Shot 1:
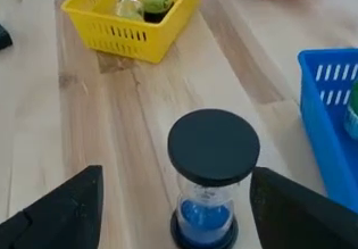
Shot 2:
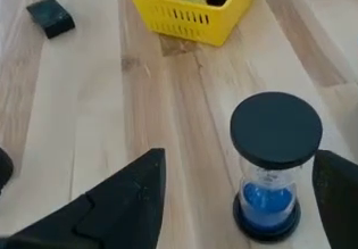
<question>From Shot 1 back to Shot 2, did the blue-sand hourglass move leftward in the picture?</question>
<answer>no</answer>
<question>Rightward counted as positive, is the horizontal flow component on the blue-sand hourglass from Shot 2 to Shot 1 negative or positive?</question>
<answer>negative</answer>
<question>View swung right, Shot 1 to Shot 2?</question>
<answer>no</answer>
